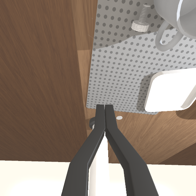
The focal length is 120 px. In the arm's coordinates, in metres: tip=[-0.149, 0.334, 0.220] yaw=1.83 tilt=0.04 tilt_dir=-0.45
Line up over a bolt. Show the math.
Bolt: pixel (141, 22)
Spot straight below the gripper: (102, 42)
Gap right in the image ≈ 0.063 m
Gap up in the image ≈ 0.043 m
Image right, in the arm's axes = (cos(yaw), sin(yaw)) = (cos(1.83), sin(1.83)) = (-0.256, 0.967)
Image up, in the arm's axes = (-sin(yaw), cos(yaw)) = (-0.967, -0.256)
Move = gap right × image right + gap up × image up = 0.063 × (-0.256, 0.967) + 0.043 × (-0.967, -0.256) = (-0.058, 0.050) m
New position = tip + move = (-0.149, 0.334) + (-0.058, 0.050) = (-0.207, 0.384) m
Length of the move = √((-0.058)² + 0.050²) = 0.077 m
Lined up before the move (within 0.02 m)? 0.077 ≥ 0.02, so no
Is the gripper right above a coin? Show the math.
Coin: pixel (119, 117)
Spot straight below the gripper: (102, 42)
Gap right in the image ≈ 0.083 m
Gap up in the image ≈ -0.292 m
Image right, in the arm's axes = (cos(yaw), sin(yaw)) = (cos(1.83), sin(1.83)) = (-0.256, 0.967)
Image up, in the arm's axes = (-sin(yaw), cos(yaw)) = (-0.967, -0.256)
Move = gap right × image right + gap up × image up = 0.083 × (-0.256, 0.967) + (-0.292) × (-0.967, -0.256) = (0.261, 0.155) m
New position = tip + move = (-0.149, 0.334) + (0.261, 0.155) = (0.112, 0.489) m
Length of the move = √(0.261² + 0.155²) = 0.304 m
Lined up (within 0.02 m)? 0.304 ≥ 0.02, so no
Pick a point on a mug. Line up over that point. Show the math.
Mug: pixel (173, 17)
Spot straight below the gripper: (102, 42)
Gap right in the image ≈ 0.082 m
Gap up in the image ≈ 0.065 m
Image right, in the arm's axes = (cos(yaw), sin(yaw)) = (cos(1.83), sin(1.83)) = (-0.256, 0.967)
Image up, in the arm's axes = (-sin(yaw), cos(yaw)) = (-0.967, -0.256)
Move = gap right × image right + gap up × image up = 0.082 × (-0.256, 0.967) + 0.065 × (-0.967, -0.256) = (-0.084, 0.063) m
New position = tip + move = (-0.149, 0.334) + (-0.084, 0.063) = (-0.233, 0.397) m
Length of the move = √((-0.084)² + 0.063²) = 0.105 m
Lined up before the move (within 0.02 m)? 0.105 ≥ 0.02, so no
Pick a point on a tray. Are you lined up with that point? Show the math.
Tray: pixel (171, 91)
Spot straight below the gripper: (102, 42)
Gap right in the image ≈ 0.212 m
Gap up in the image ≈ -0.131 m
Image right, in the arm's axes = (cos(yaw), sin(yaw)) = (cos(1.83), sin(1.83)) = (-0.256, 0.967)
Image up, in the arm's axes = (-sin(yaw), cos(yaw)) = (-0.967, -0.256)
Move = gap right × image right + gap up × image up = 0.212 × (-0.256, 0.967) + (-0.131) × (-0.967, -0.256) = (0.072, 0.239) m
New position = tip + move = (-0.149, 0.334) + (0.072, 0.239) = (-0.077, 0.573) m
Length of the move = √(0.072² + 0.239²) = 0.250 m
Lined up (within 0.02 m)? 0.250 ≥ 0.02, so no
